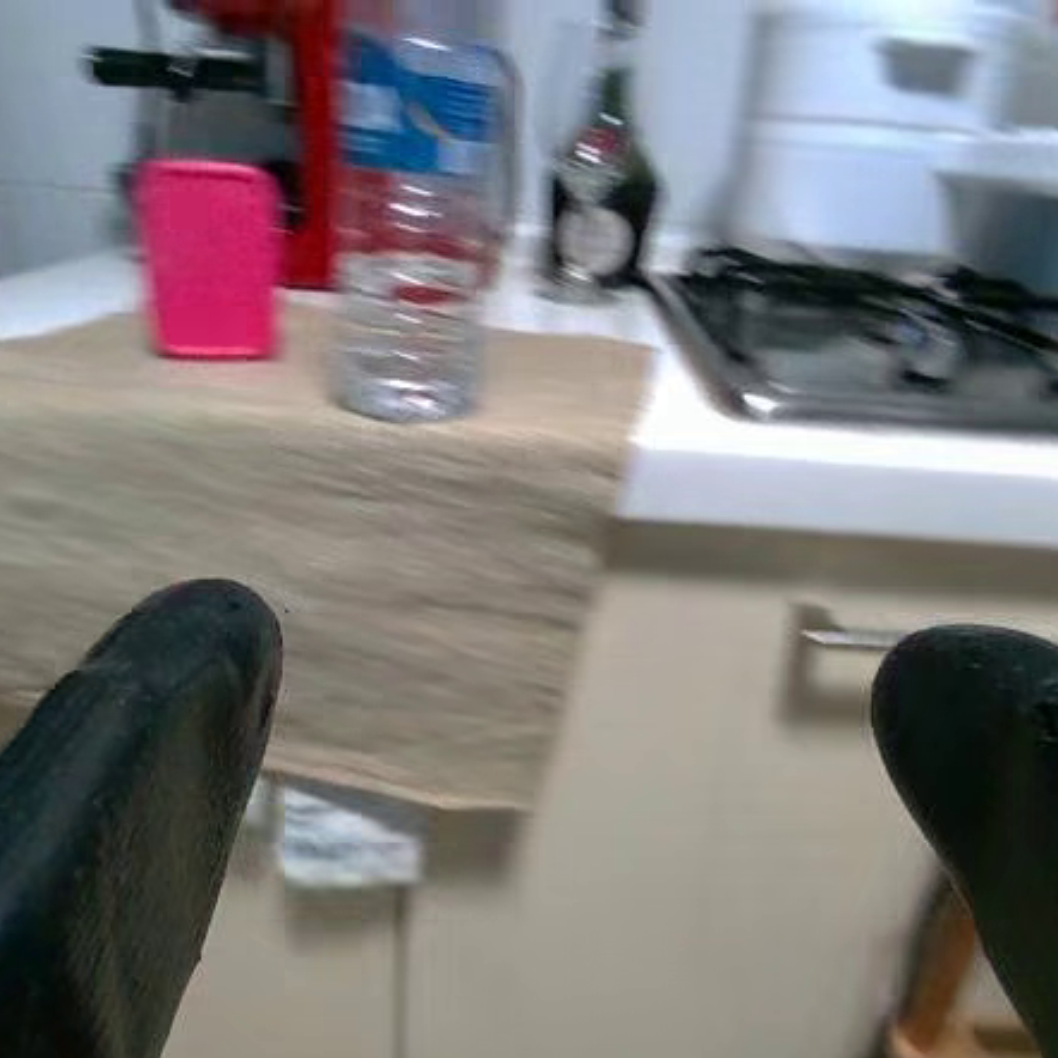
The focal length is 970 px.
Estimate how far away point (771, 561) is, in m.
0.435
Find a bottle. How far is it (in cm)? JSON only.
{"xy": [422, 73], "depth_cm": 34.2}
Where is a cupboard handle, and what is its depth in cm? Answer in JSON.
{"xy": [831, 635], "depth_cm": 44.1}
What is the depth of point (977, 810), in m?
0.085
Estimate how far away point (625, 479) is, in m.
0.411
